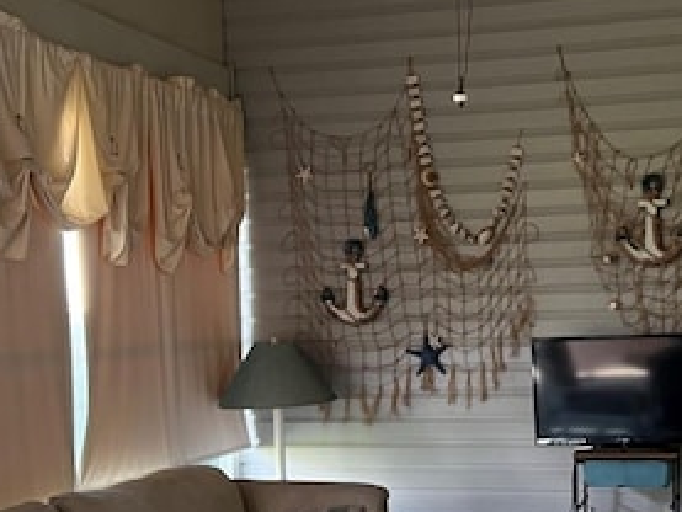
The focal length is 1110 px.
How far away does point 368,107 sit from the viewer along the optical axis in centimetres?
526

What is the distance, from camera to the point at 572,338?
4696 mm

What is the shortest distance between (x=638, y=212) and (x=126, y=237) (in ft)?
7.07

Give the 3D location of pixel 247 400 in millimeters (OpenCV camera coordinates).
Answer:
(-399, 624, 4817)

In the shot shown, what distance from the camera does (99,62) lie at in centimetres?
435

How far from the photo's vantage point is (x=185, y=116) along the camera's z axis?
489cm

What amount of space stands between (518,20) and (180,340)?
6.74 feet

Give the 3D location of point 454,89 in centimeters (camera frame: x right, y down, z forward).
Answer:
(52, -75, 512)

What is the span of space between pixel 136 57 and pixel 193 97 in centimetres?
33

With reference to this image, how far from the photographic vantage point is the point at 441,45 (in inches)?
202

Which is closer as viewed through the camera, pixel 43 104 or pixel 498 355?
pixel 43 104

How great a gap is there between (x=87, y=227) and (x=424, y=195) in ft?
5.21

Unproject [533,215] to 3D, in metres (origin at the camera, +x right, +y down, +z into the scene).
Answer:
(0.87, -0.18, 4.98)

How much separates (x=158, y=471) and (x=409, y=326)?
139cm

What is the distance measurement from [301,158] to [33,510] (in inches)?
91.1

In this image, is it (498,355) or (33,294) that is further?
(498,355)

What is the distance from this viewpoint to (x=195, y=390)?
194 inches

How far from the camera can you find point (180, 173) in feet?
15.8

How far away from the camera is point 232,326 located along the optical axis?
17.4 feet

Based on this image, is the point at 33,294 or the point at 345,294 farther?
the point at 345,294

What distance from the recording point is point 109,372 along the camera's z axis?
14.3ft
